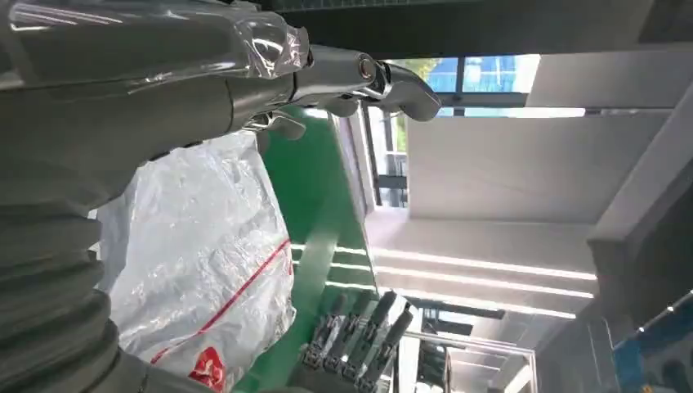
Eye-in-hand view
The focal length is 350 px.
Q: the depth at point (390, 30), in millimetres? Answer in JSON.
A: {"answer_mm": 328}
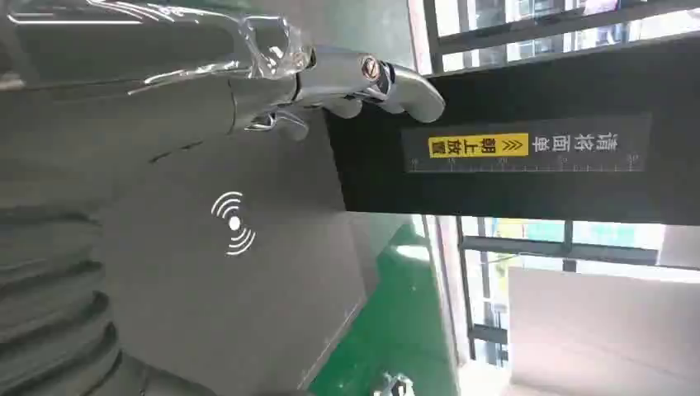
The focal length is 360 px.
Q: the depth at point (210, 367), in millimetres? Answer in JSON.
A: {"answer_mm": 279}
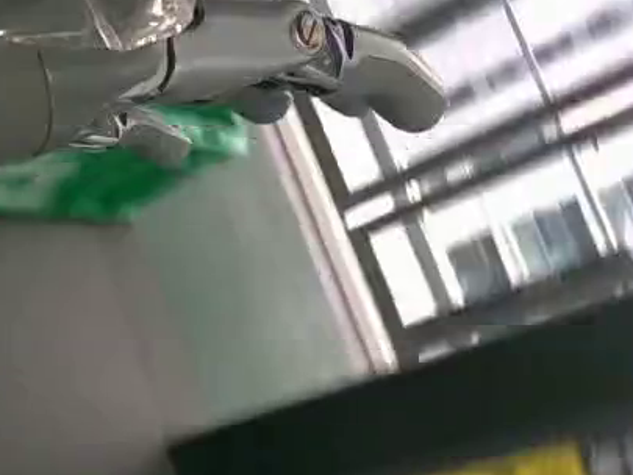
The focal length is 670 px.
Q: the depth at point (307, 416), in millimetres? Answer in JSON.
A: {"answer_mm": 355}
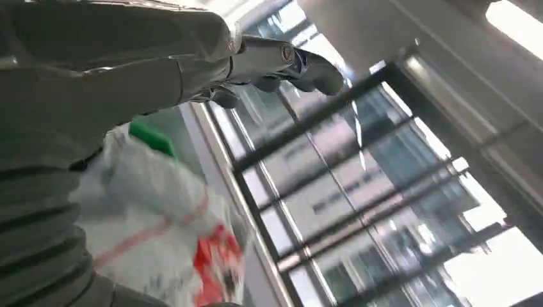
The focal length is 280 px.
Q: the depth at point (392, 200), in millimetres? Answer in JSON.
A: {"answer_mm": 2323}
